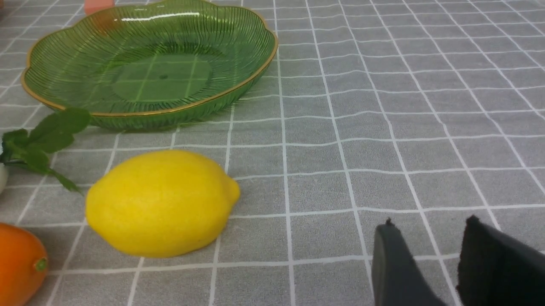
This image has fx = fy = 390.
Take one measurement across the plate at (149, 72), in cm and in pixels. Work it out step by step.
True size ≈ 23.0 cm
Edge pixels: (21, 83), (277, 48)
Apparent size = √((277 − 21)² + (83 − 48)²) = 258 px
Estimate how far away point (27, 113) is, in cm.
37.4
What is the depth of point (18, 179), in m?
0.31
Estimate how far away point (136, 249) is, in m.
0.23
